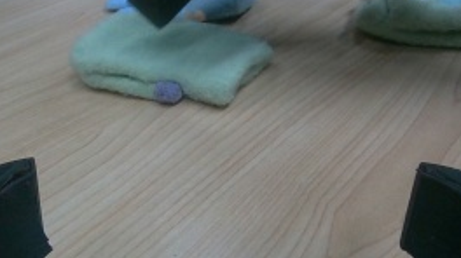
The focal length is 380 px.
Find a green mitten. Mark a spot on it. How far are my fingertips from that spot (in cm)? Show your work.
Where the fingertips would meet: at (219, 187), depth: about 11.4 cm
Green mitten: at (192, 60), depth: about 21.8 cm
Forward = object depth - fingertip depth = 21.8 - 11.4 = 10.4 cm
Right of the fingertips: about -0.6 cm
Down from the fingertips: about -6.6 cm
Distance = sqrt(forward^2 + right^2 + down^2) = sqrt(10.4^2 + (-0.6)^2 + (-6.6)^2) = 12.3 cm
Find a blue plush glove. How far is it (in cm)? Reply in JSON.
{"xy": [224, 0], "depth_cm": 28.5}
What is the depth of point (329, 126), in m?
0.193
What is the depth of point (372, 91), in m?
0.212
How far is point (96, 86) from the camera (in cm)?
23.3
